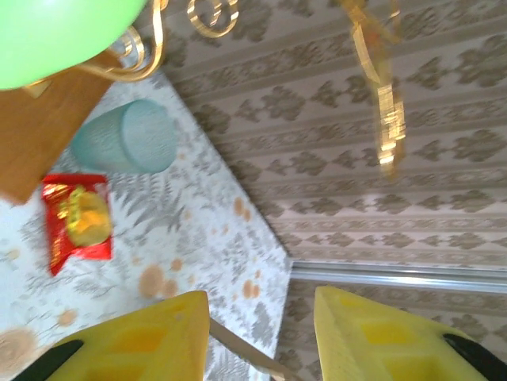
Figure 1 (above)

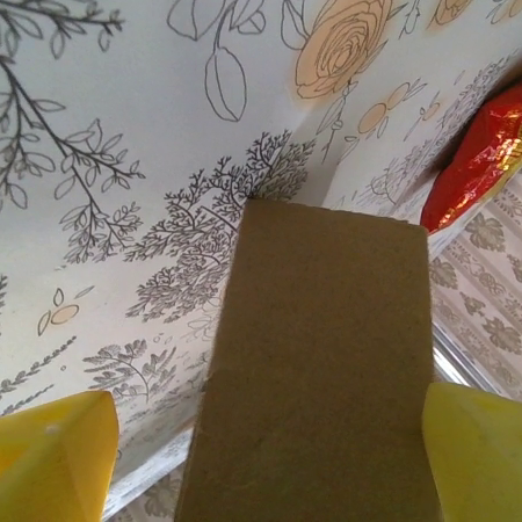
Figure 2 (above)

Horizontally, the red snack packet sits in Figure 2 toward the right.
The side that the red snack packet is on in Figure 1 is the left.
